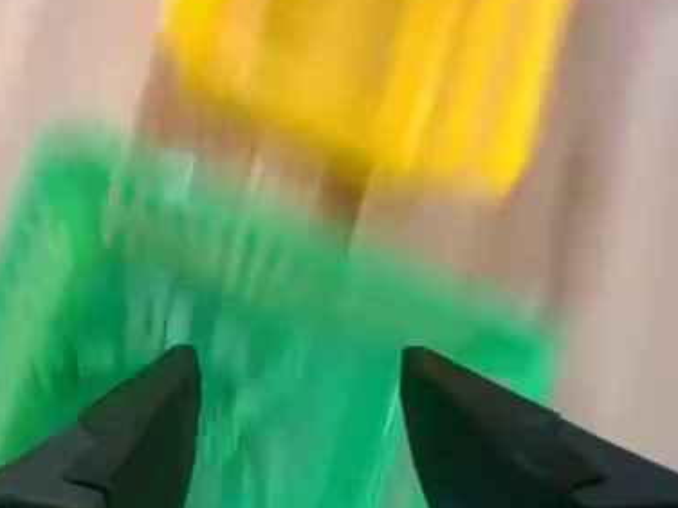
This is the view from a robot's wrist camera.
Of pixel (118, 444) and the blurred green basket located at (213, 307), which lies nearer to the camera? pixel (118, 444)
Guess how far pixel (352, 435) is from the lens. 21.4 centimeters
Would you say pixel (213, 303) sits under 50 centimeters away from the camera? yes
What is the depth value of pixel (422, 76)? 24.1 centimeters
which is deeper pixel (45, 337) or pixel (323, 444) pixel (323, 444)
the depth at pixel (105, 226)? 18.7 centimeters
